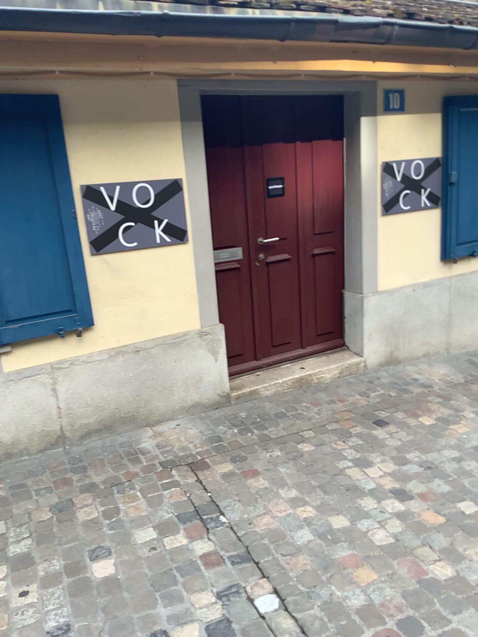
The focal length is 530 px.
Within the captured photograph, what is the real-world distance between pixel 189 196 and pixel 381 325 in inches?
75.6

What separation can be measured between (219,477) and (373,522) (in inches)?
31.8

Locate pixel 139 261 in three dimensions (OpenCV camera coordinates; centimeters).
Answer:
(-59, -30, 314)

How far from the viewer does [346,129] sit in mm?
3791

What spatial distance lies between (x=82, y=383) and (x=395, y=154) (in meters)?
2.79

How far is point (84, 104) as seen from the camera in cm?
283

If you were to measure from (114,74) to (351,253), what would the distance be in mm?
2120

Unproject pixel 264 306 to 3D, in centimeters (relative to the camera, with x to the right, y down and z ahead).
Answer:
(19, -4, 392)

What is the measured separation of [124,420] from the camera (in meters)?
3.28

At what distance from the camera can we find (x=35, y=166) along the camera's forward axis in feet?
8.96

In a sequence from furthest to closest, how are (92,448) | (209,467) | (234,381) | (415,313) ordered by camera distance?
(415,313) → (234,381) → (92,448) → (209,467)

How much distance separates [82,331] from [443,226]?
2.97m

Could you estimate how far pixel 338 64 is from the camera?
10.2ft

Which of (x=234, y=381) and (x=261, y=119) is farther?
(x=234, y=381)

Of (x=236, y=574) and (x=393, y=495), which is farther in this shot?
(x=393, y=495)

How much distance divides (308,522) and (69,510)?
113cm

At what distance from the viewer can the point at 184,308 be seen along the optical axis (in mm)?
3355

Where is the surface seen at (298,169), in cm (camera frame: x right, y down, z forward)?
(44, -103, 382)

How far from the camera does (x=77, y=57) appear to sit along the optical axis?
2.45 m

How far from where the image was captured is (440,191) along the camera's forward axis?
4215mm

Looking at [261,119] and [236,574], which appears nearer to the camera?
[236,574]

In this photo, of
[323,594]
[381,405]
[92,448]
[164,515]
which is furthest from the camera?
[381,405]

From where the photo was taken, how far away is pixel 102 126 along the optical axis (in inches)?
114
